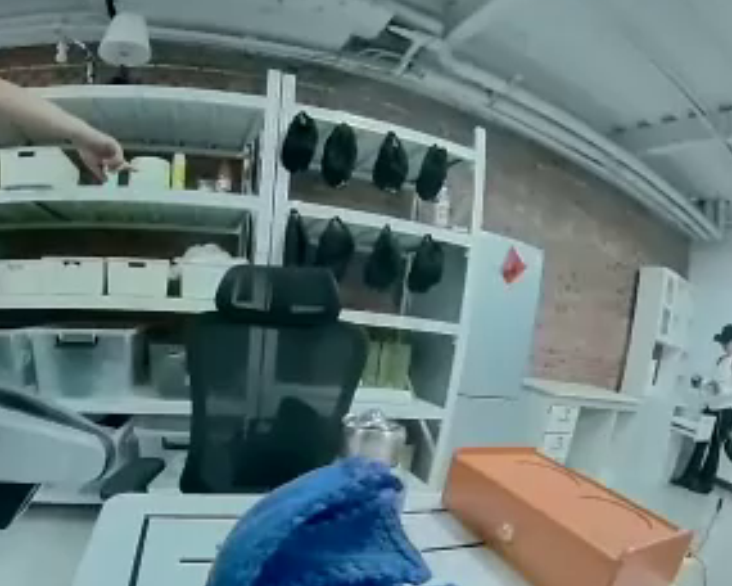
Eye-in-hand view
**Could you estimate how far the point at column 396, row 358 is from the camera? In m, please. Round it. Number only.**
2.1

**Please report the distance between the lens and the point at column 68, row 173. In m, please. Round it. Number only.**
1.4

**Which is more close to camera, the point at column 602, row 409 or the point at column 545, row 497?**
point at column 545, row 497

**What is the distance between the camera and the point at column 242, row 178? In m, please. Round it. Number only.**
2.1

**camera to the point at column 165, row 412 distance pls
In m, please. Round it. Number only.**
1.4

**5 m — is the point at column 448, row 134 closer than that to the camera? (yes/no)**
yes

